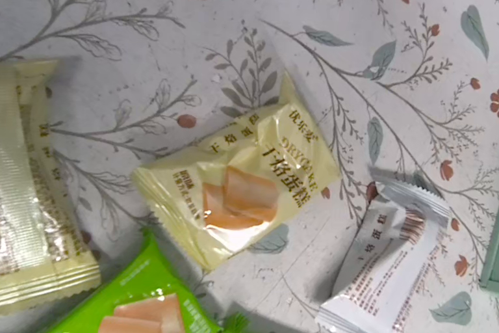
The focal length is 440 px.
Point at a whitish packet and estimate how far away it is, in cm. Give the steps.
Pixel: (366, 309)
Edges: (350, 247), (420, 275)
Apparent span = sqrt((420 - 350)**2 + (275 - 247)**2) = 75 px
Real span ~ 3.8 cm
Depth = focal length * real span / apparent span = 440 * 3.8 / 75 = 22.3 cm
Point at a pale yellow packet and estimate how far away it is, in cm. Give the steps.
Pixel: (223, 190)
Edges: (164, 225), (318, 129)
Apparent span = sqrt((318 - 164)**2 + (225 - 129)**2) = 181 px
Real span ~ 7.4 cm
Depth = focal length * real span / apparent span = 440 * 7.4 / 181 = 18.0 cm
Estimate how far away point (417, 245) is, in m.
0.220
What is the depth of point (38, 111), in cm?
15.6
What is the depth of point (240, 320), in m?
0.191
